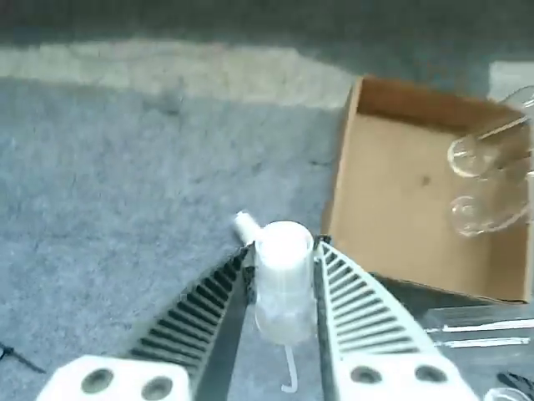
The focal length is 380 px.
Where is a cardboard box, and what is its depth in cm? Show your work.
Pixel: (386, 217)
Endpoints: (421, 284), (460, 96)
Apparent size = √((460 - 421)² + (284 - 96)²) = 192 px
True size ≈ 15.6 cm
Depth = focal length × true size / apparent size = 380 × 15.6 / 192 = 30.9 cm
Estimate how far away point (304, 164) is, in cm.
33.1
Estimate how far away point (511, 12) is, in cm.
37.5
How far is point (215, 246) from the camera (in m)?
0.311
